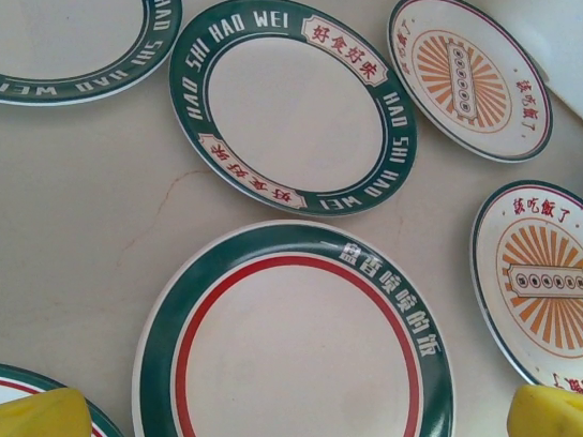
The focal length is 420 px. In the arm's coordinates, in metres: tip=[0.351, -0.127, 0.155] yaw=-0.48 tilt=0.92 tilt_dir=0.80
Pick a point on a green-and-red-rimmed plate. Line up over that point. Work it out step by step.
Green-and-red-rimmed plate: pixel (296, 371)
Spot straight below the gripper: (204, 425)
Gap right in the image ≈ 0.051 m
Gap up in the image ≈ 0.029 m
Image right, in the arm's axes = (cos(yaw), sin(yaw)) = (cos(-0.48), sin(-0.48)) = (0.887, -0.462)
Image up, in the arm's axes = (-sin(yaw), cos(yaw)) = (0.462, 0.887)
Move = gap right · image right + gap up · image up = 0.051 · (0.887, -0.462) + 0.029 · (0.462, 0.887) = (0.059, 0.002) m
Goal = tip + move = (0.351, -0.127) + (0.059, 0.002) = (0.410, -0.125) m
Distance to move = √(0.059² + 0.002²) = 0.059 m
Already lined up (within 0.02 m)? 0.059 ≥ 0.02, so no
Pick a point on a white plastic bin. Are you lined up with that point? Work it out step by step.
White plastic bin: pixel (580, 50)
Spot straight below the gripper: (204, 425)
Gap right in the image ≈ 0.312 m
Gap up in the image ≈ 0.316 m
Image right, in the arm's axes = (cos(yaw), sin(yaw)) = (cos(-0.48), sin(-0.48)) = (0.887, -0.462)
Image up, in the arm's axes = (-sin(yaw), cos(yaw)) = (0.462, 0.887)
Move = gap right · image right + gap up · image up = 0.312 · (0.887, -0.462) + 0.316 · (0.462, 0.887) = (0.423, 0.136) m
Goal = tip + move = (0.351, -0.127) + (0.423, 0.136) = (0.774, 0.009) m
Distance to move = √(0.423² + 0.136²) = 0.444 m
Lined up (within 0.02 m)? 0.444 ≥ 0.02, so no
